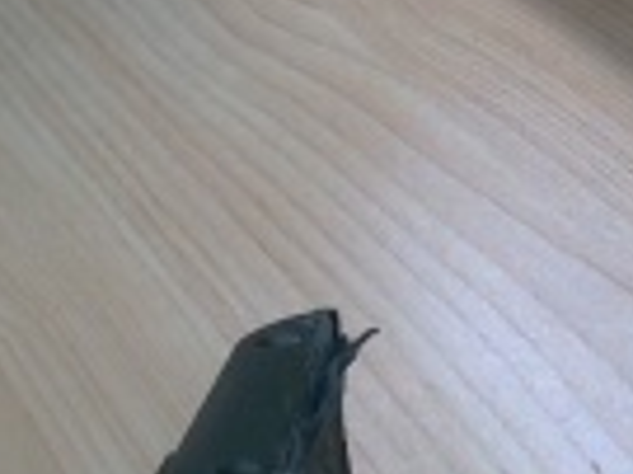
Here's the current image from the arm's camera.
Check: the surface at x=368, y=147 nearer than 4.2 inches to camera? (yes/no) no
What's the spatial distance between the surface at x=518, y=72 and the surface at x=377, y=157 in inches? approx. 1.6 inches
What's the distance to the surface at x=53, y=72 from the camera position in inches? approx. 12.0 inches
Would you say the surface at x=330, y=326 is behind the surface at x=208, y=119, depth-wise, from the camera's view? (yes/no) no
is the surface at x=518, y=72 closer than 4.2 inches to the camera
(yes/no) no
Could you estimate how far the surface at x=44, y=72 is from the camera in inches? approx. 12.0 inches
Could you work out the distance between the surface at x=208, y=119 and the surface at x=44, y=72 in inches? approx. 2.3 inches
